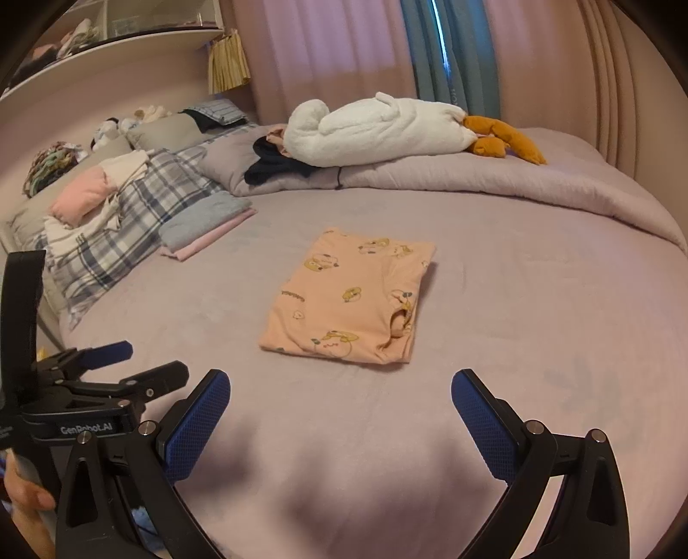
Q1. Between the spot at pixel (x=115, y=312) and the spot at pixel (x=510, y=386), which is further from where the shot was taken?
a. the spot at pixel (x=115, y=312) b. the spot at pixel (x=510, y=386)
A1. a

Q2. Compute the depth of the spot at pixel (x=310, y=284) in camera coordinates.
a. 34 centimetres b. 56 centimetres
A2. a

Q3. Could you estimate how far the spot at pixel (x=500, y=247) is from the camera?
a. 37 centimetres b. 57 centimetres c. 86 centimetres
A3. a

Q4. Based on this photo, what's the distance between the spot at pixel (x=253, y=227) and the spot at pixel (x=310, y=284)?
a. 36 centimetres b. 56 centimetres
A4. a

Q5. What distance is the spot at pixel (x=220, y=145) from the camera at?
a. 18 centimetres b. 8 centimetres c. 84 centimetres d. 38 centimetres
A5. c

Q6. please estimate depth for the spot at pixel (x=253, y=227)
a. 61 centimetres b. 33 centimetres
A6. a

